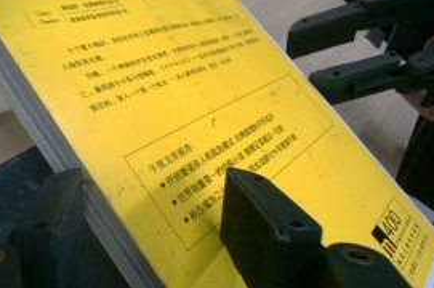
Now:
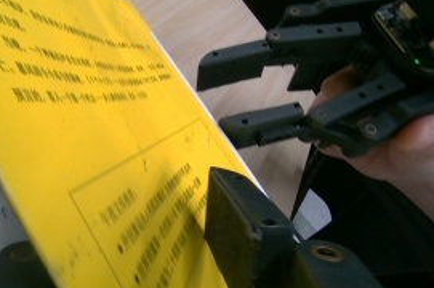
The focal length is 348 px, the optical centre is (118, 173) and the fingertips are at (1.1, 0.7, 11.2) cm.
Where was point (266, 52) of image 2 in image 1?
[359, 12]
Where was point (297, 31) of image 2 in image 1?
out of view
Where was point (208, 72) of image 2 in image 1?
[297, 39]
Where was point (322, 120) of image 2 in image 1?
[423, 66]
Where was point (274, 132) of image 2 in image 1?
[369, 83]
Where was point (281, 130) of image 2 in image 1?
[376, 81]
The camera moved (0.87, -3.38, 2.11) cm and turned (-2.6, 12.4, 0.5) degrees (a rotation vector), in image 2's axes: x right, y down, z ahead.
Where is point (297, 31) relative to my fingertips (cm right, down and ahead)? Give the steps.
In image 1: out of view, so can't triangulate
Depth ≈ 19.2 cm
Right of the camera ≈ 9.9 cm
Down from the camera ≈ -8.0 cm
From the fingertips = (right, down, depth) - fingertips = (9.9, -8.0, 19.2) - (1.1, 0.7, 11.2) = (8.8, -8.7, 8.0) cm
Between the fingers? no
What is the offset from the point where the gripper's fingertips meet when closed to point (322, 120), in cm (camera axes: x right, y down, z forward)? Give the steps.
In image 1: (423, 66)
Lens distortion: small
Corrected for the turn = (423, 66) rotated by (2.6, -12.4, -0.5) degrees = (312, 63)
Parallax in y = 63 - 120 = -57 px
Pixels from centre = 63 - 173 = -110 px
Depth = (focal length × move down - pixels from centre × move ahead) / parallax = (348 × (-3.38) - (-110) × 2.11) / (-57) = (-1176.24 - (-232.1)) / (-57) = -944.14 / (-57) = 16.6 cm
Right of the camera = (x - centre x) × depth / focal length = (322 - 118) × 16.6 / 348 = 9.7 cm
Down from the camera = (y - centre y) × depth / focal length = (120 - 173) × 16.6 / 348 = -2.5 cm
From the fingertips = (right, down, depth) - fingertips = (9.7, -2.5, 16.6) - (1.1, 0.7, 11.2) = (8.6, -3.2, 5.4) cm
Between the fingers? no
